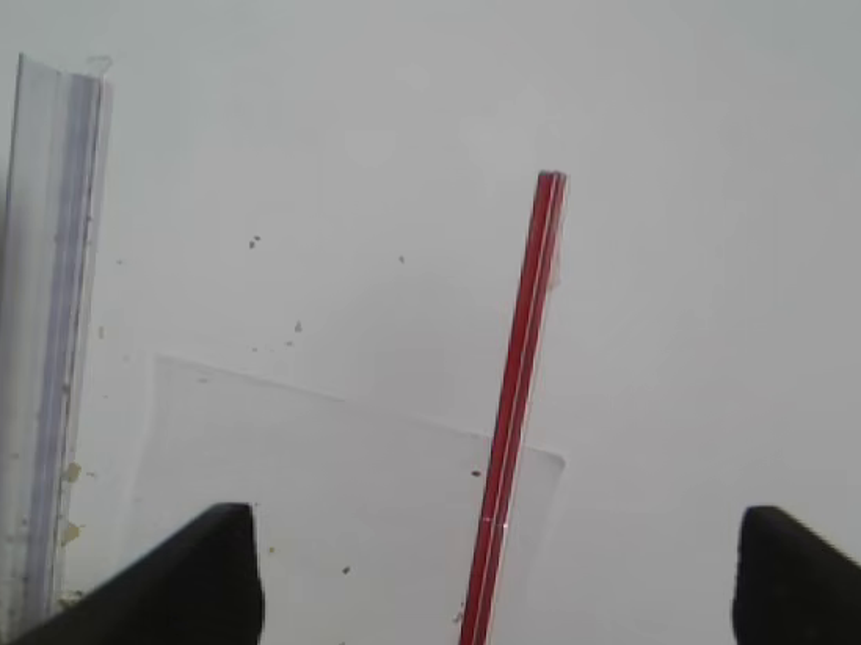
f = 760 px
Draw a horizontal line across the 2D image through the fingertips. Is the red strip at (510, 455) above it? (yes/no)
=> Yes.
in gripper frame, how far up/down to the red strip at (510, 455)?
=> 7.3 cm down.
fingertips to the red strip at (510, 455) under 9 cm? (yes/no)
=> No.
